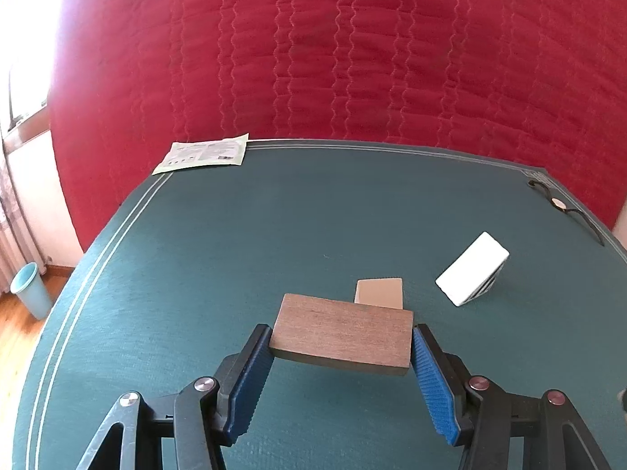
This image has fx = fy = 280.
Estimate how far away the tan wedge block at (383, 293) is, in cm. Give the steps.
Actual size: about 3.0 cm
Opposite edges: (355, 293), (403, 293)
Size in pixels = 403 - 355 = 48 px
Distance from the camera = focal length * actual size / size in pixels = 280 * 3.0 / 48 = 17.5 cm
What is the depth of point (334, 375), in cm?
15.5
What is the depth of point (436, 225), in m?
0.280
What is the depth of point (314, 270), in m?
0.218
